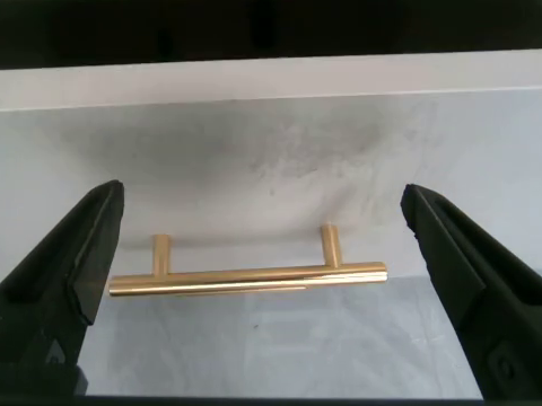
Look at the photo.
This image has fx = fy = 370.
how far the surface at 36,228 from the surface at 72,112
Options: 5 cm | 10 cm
10 cm
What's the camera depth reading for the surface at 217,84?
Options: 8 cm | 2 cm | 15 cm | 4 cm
15 cm
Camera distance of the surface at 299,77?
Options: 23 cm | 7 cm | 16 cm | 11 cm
16 cm
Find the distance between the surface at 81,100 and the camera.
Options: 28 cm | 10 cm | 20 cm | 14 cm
14 cm
